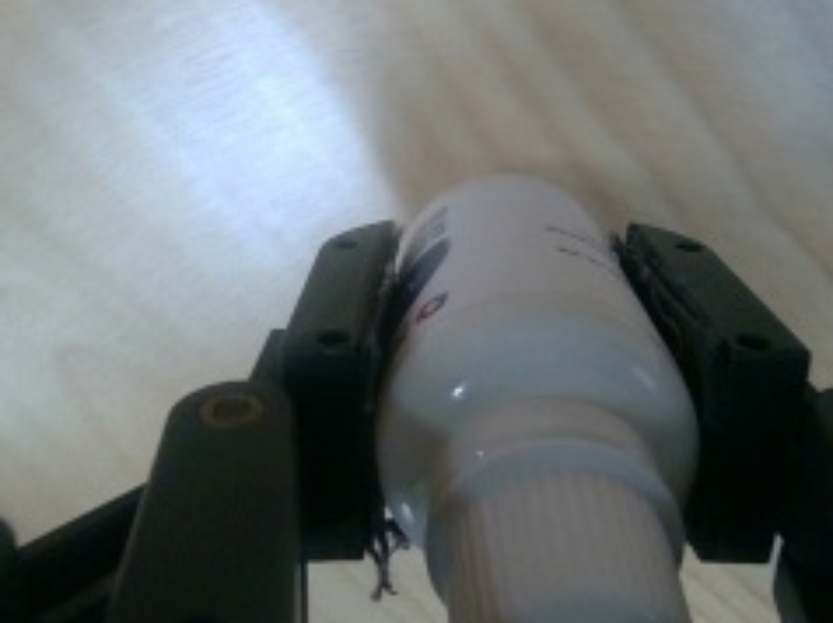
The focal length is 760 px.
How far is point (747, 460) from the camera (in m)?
0.075
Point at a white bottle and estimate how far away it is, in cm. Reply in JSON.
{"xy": [533, 411], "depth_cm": 6.7}
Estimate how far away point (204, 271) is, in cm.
12.8
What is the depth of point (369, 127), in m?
0.118
